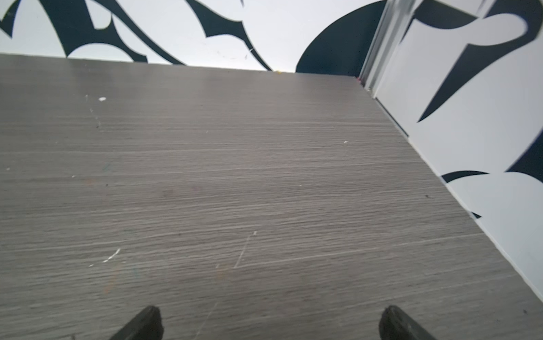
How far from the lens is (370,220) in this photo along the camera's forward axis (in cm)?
21.9

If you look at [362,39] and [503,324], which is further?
[362,39]

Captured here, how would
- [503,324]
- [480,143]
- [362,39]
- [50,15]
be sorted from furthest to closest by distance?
[362,39]
[50,15]
[480,143]
[503,324]

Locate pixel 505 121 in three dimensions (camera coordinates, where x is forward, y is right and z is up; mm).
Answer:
(266, 269, 52)

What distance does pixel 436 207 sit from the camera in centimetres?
24.2

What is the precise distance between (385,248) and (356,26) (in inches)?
15.27

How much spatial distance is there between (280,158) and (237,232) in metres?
0.103

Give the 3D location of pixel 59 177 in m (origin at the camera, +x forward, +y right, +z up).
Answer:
(0.204, -0.188, -0.006)

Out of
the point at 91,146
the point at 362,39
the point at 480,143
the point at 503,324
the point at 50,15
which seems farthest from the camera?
the point at 362,39

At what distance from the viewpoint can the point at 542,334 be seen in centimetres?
16.4

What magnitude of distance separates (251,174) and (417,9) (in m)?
0.393

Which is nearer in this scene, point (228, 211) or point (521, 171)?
point (228, 211)

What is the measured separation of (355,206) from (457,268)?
97 mm

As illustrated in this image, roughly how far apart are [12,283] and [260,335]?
0.530 feet

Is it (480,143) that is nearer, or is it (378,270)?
(378,270)

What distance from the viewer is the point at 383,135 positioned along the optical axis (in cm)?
32.4

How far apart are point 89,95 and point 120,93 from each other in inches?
1.33

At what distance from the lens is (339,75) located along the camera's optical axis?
18.85 inches

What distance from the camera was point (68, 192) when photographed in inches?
7.67

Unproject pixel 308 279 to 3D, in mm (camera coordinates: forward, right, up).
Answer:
(170, 28, -78)

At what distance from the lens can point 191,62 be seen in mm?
418

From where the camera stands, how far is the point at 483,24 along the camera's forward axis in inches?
11.56

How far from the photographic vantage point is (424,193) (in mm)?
254
